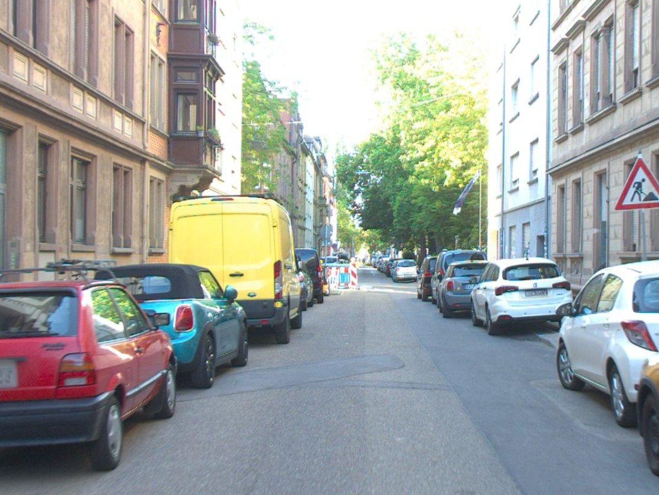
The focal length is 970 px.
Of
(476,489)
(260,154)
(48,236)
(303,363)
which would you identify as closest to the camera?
(476,489)

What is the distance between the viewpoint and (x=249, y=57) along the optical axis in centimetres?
5661

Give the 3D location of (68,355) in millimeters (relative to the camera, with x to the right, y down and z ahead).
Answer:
(-1774, 699, 6729)

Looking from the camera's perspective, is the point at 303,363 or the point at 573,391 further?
the point at 303,363

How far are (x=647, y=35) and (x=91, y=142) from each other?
12.4 meters

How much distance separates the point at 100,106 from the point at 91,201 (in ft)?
6.85

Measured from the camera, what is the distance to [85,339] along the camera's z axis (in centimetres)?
682

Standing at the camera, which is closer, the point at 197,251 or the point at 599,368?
the point at 599,368

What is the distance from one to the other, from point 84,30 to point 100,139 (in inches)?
90.3

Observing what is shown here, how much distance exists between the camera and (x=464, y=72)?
173 feet

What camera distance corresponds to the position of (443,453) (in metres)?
7.60

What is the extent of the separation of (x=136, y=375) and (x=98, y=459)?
0.88 metres

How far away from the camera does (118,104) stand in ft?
77.7

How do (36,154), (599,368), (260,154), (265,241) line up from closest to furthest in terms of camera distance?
(599,368) → (265,241) → (36,154) → (260,154)

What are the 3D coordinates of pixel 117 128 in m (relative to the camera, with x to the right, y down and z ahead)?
(-5.14, -2.76, 24.03)

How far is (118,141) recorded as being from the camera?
914 inches

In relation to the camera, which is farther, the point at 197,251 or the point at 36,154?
the point at 36,154

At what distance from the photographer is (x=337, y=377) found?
40.5 ft

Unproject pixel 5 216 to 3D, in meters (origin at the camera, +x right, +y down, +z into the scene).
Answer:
(-5.63, -0.50, 17.35)

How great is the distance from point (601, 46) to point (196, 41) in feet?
41.0

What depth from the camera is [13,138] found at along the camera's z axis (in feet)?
57.3

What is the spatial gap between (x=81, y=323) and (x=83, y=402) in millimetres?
519

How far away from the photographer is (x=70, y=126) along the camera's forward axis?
20.0 m
